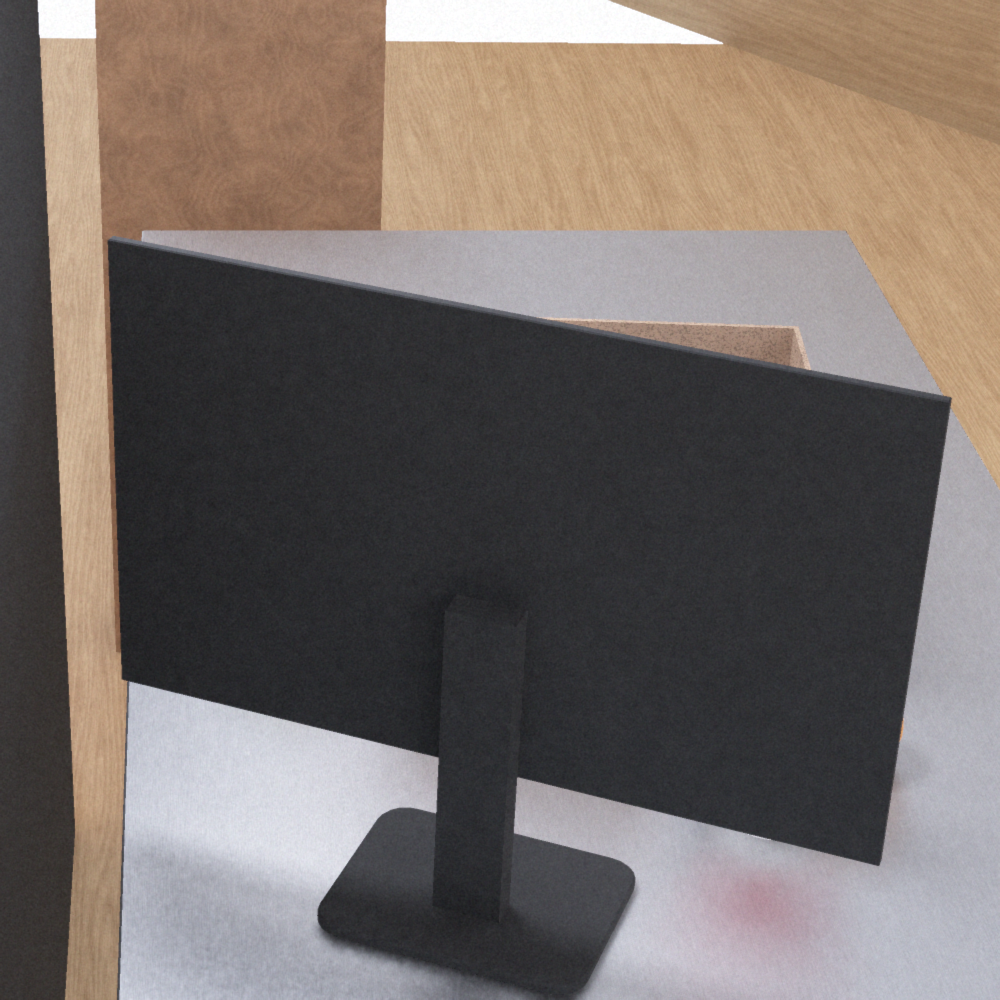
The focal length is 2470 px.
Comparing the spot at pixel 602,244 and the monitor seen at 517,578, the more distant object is the spot at pixel 602,244.
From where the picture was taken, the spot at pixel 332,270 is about 3.00 m away.
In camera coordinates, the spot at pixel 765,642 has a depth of 1.75 m.
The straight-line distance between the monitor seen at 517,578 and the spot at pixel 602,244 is 1.37 m.
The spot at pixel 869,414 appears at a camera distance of 1.64 m.
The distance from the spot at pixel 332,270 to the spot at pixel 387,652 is 1.21 m.
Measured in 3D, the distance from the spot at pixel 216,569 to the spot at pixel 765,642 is 0.43 m.
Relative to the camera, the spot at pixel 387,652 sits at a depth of 1.86 m.
